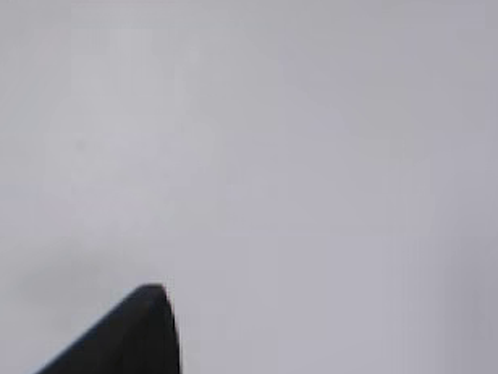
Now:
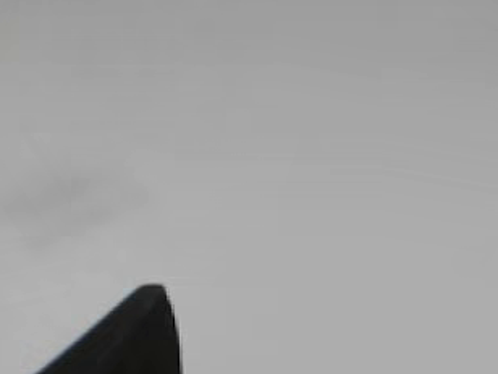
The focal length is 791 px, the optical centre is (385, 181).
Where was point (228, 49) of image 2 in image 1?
[231, 117]
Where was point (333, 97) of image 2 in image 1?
[341, 174]
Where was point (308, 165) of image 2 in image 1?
[317, 252]
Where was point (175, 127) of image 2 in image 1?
[186, 211]
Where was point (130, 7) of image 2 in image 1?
[125, 66]
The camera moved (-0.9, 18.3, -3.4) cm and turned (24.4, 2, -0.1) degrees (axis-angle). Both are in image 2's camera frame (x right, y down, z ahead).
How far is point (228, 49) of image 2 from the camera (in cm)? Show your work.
Match in image 1: (231, 117)
Lens distortion: small
With the camera's turn undone = (231, 117) rotated by (-24.4, -2, 0.1) degrees = (191, 466)
Disparity in y = 466 - 49 = 417 px
Pixels from centre = 466 - 181 = 285 px
Depth = (focal length * move down - pixels from centre * move ahead) / disparity = (791 * 18.3 - 285 * (-3.4)) / 417 = (14475.3 - (-969)) / 417 = 15444.3 / 417 = 37.0 cm
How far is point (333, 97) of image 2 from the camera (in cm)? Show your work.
Match in image 1: (341, 174)
Lens distortion: small
With the camera's turn undone = (341, 174) rotated by (-24.4, -2, 0.1) degrees = (307, 532)
Disparity in y = 532 - 97 = 435 px
Pixels from centre = 532 - 181 = 351 px
Depth = (focal length * move down - pixels from centre * move ahead) / disparity = (791 * 18.3 - 351 * (-3.4)) / 435 = (14475.3 - (-1193.4)) / 435 = 15668.7 / 435 = 36.0 cm
